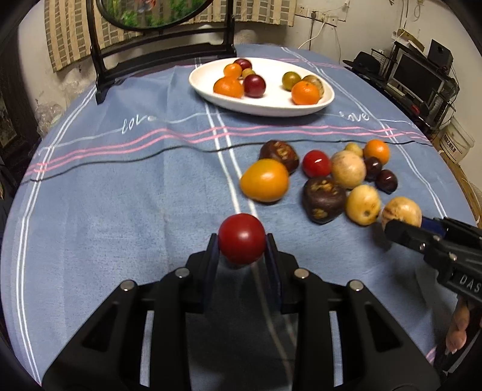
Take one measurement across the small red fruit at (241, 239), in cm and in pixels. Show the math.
True span ≈ 3.2 cm
Opposite edges: (233, 215), (250, 264)
Span in the image = √((250 - 233)² + (264 - 215)²) = 52 px
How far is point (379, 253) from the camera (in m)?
0.134
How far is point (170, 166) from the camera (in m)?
0.184
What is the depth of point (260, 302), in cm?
11.5
